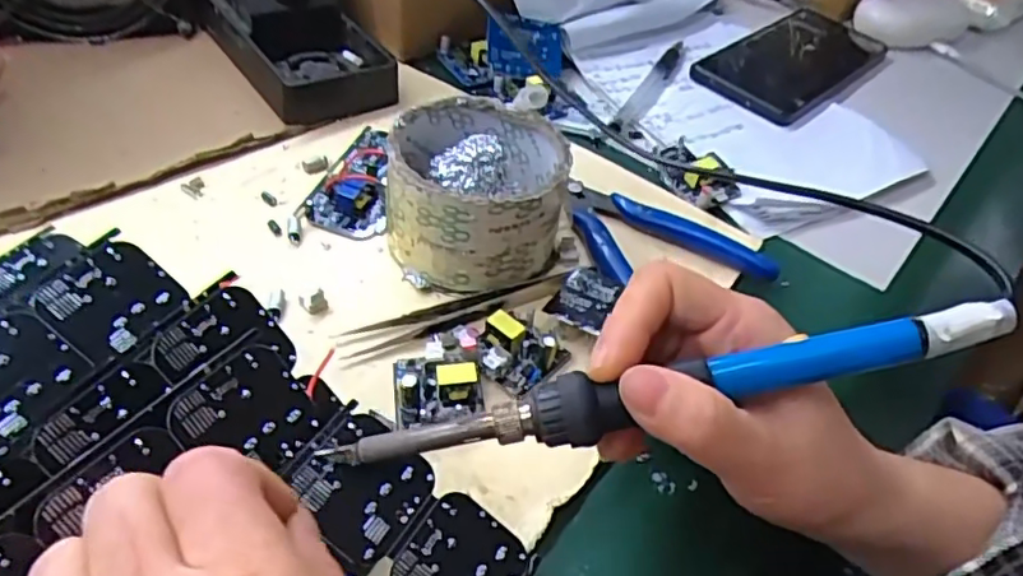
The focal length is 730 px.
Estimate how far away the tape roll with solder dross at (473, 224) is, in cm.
34.4
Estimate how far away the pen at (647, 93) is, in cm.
47.9
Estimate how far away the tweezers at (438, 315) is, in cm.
32.4
